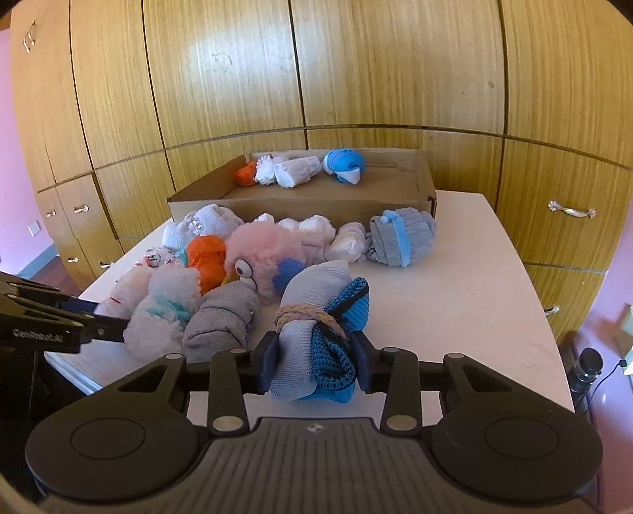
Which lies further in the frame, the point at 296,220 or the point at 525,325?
the point at 296,220

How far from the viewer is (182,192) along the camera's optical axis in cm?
37.0

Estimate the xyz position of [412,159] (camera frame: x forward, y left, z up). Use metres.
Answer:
(0.453, -0.165, 0.182)

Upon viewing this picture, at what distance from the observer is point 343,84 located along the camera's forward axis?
42.5 centimetres

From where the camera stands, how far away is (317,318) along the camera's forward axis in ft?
0.44

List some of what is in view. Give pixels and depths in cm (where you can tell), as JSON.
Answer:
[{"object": "tan band", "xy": [303, 313]}, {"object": "pink fluffy toy", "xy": [265, 253], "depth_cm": 22.7}]

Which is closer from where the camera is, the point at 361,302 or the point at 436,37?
the point at 361,302

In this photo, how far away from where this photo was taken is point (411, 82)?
1.261ft

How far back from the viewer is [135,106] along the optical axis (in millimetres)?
530

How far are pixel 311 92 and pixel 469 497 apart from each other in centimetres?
53.5

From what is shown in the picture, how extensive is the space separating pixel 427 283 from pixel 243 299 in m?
0.15

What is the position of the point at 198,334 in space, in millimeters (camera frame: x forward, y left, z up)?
(171, 70, -40)

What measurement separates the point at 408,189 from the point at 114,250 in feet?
3.08

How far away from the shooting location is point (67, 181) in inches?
29.41

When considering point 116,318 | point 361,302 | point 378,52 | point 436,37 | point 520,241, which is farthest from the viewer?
point 520,241

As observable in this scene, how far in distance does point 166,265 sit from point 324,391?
5.94 inches

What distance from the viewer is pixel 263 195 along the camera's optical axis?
45.2 cm

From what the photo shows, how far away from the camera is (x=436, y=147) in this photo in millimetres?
435
